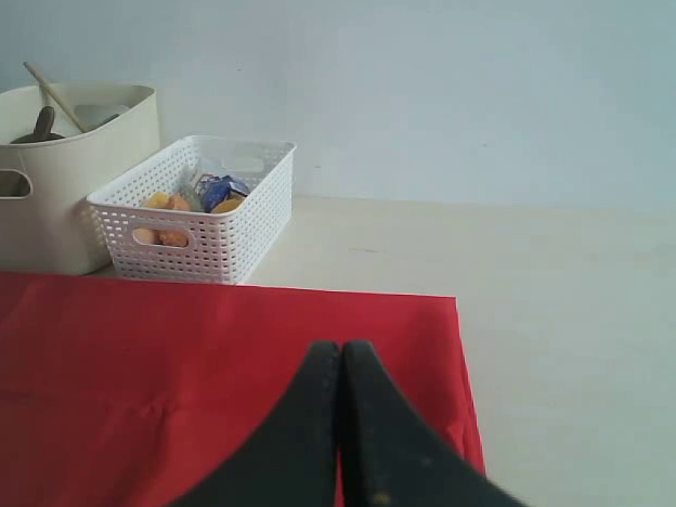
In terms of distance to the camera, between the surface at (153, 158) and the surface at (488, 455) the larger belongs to the surface at (153, 158).
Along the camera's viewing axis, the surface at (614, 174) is 65 cm out.
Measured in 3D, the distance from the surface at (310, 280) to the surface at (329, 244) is 8 cm.
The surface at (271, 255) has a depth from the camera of 58 cm.
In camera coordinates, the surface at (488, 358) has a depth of 44 cm.
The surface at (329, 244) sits 60 cm from the camera.
